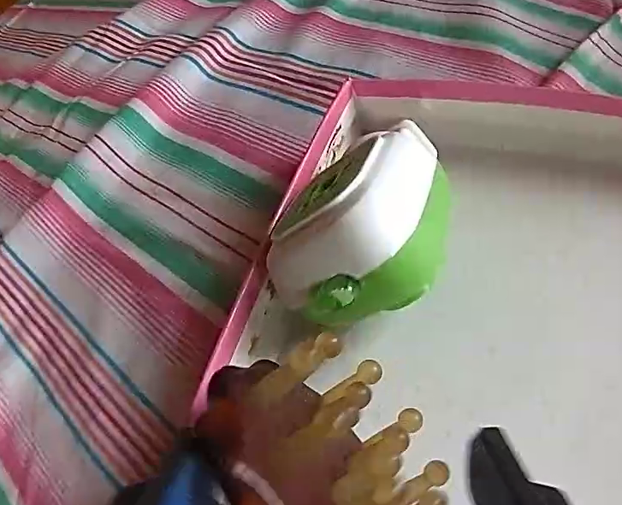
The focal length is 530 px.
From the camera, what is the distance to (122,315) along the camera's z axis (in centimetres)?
21.1

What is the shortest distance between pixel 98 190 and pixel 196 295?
10.2cm

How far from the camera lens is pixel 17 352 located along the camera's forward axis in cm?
21.5

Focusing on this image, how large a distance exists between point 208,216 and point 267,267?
80mm

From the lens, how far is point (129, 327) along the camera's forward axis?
0.206 meters

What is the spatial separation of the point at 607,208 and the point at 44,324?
24.4cm

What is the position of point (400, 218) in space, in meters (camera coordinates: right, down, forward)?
(0.022, -0.009, 0.130)

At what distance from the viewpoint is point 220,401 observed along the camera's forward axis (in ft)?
0.363

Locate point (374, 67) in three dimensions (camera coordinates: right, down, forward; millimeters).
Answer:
(31, -93, 251)

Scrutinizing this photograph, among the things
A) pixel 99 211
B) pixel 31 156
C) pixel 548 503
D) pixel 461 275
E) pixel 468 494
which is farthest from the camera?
pixel 31 156

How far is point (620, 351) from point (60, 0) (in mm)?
642

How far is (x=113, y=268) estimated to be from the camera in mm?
230

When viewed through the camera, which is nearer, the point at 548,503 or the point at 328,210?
the point at 548,503

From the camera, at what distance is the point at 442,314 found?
164mm

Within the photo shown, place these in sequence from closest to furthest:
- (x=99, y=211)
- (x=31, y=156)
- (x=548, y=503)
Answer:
(x=548, y=503) < (x=99, y=211) < (x=31, y=156)

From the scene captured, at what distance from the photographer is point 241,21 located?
1.007ft

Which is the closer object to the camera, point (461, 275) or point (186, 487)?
point (186, 487)

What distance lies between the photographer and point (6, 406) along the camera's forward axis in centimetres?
20.1

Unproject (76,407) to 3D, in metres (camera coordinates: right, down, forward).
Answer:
(-0.095, 0.060, 0.190)

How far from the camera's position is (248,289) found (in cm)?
15.7

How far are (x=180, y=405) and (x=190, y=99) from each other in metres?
0.179

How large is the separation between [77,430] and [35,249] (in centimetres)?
10.7

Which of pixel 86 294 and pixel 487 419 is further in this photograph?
pixel 86 294
